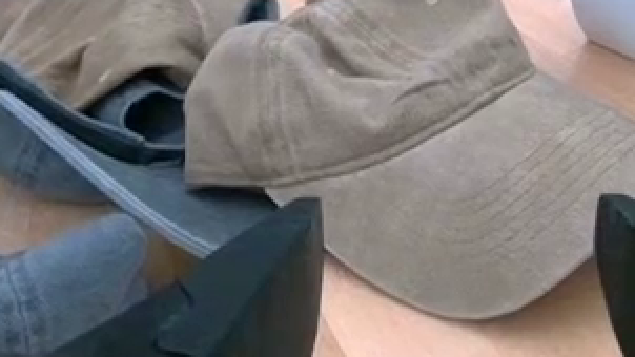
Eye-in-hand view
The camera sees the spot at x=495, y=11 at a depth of thirty centimetres.
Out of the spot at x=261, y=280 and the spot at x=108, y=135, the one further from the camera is the spot at x=108, y=135.
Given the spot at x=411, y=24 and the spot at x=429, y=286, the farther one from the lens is the spot at x=411, y=24.
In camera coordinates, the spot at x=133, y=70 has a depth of thirty-six centimetres.
